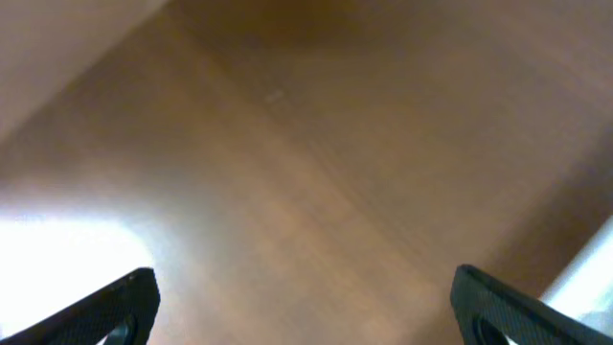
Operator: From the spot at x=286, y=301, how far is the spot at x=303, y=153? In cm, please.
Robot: 16 centimetres
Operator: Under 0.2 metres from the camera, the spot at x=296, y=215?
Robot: No
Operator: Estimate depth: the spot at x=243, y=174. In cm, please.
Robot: 36 centimetres
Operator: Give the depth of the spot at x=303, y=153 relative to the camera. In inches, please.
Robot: 14 inches
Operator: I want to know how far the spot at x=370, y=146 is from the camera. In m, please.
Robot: 0.35 metres
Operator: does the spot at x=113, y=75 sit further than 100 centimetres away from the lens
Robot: No
